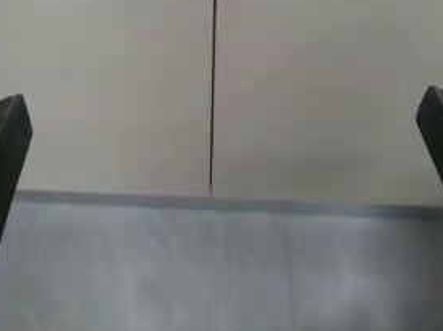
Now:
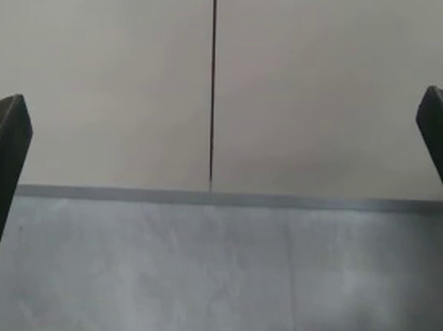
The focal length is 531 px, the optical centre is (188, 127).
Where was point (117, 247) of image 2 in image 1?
[117, 251]
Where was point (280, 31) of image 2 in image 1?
[279, 39]
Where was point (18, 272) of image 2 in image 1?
[20, 275]
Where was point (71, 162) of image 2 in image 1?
[73, 167]
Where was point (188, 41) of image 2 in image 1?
[188, 48]
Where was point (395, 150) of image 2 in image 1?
[392, 156]
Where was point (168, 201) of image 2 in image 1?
[169, 205]
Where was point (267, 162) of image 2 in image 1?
[266, 167]
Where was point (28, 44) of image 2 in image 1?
[31, 51]
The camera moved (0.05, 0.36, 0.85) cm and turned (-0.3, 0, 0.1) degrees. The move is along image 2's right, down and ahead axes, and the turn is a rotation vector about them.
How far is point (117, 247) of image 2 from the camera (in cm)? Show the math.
Same point in image 1: (117, 251)
Lens distortion: small
Corrected for the turn = (117, 251) rotated by (0.3, 0, -0.1) degrees = (117, 248)
Shift in y = 248 − 247 = 1 px, too small to triangulate
Depth ≈ 77.0 cm
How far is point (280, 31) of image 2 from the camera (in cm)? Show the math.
Same point in image 1: (279, 39)
Lens distortion: small
Corrected for the turn = (279, 39) rotated by (0.3, 0, -0.1) degrees = (279, 36)
Shift in y = 36 − 31 = 5 px, too small to triangulate
Depth ≈ 50.2 cm
